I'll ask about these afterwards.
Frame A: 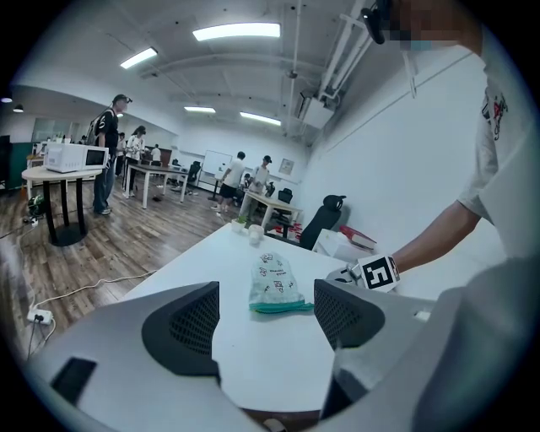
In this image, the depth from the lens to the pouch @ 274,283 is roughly 0.26 m.
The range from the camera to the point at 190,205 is 2.89 m.
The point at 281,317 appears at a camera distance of 0.23 m.
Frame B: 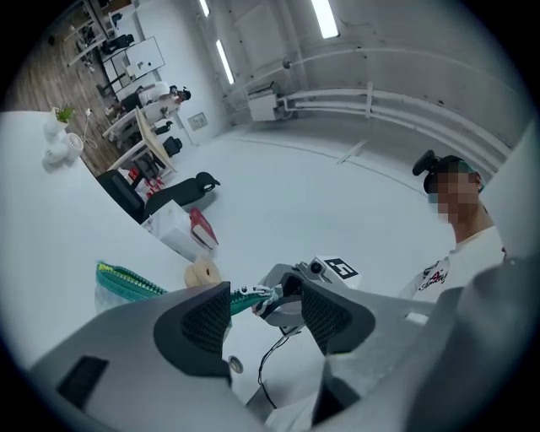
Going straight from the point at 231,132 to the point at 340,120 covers 2.97 m.
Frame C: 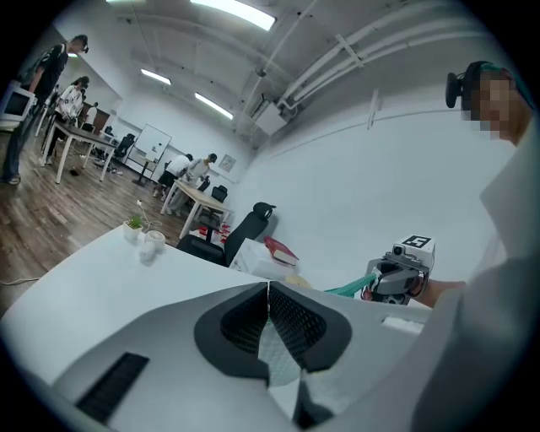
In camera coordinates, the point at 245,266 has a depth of 0.75 m.
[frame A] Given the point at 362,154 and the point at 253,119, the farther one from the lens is the point at 253,119.
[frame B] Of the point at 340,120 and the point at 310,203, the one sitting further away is the point at 340,120.
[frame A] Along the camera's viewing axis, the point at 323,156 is 2.65 m out.
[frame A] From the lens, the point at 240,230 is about 0.56 m away.
